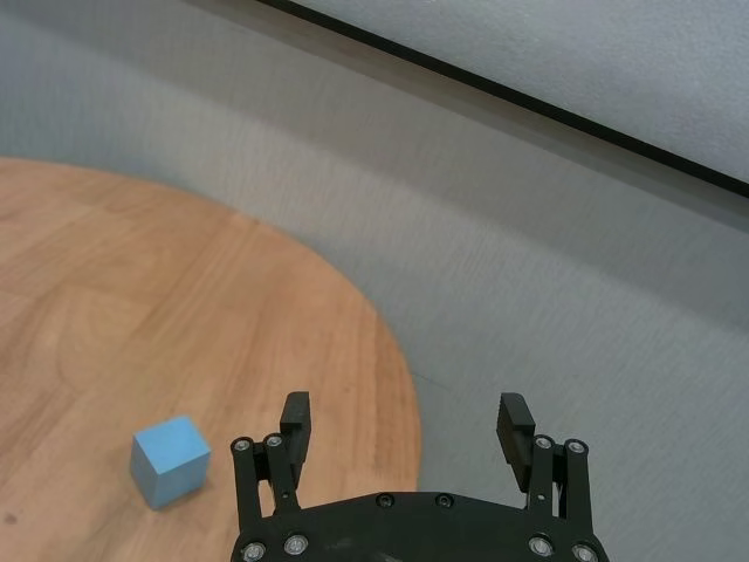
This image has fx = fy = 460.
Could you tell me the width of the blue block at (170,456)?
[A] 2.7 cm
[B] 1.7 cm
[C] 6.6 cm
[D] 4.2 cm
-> [D] 4.2 cm
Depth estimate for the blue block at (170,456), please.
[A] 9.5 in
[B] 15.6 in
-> [A] 9.5 in
